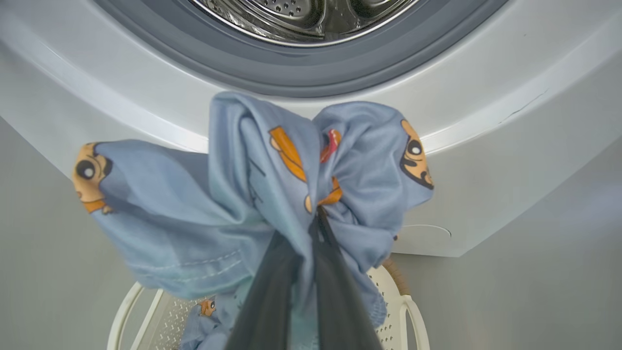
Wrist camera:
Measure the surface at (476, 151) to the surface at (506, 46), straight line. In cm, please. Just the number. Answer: 8.8
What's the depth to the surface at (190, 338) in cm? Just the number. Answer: 27.0
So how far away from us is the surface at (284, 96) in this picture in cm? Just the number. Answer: 21.0
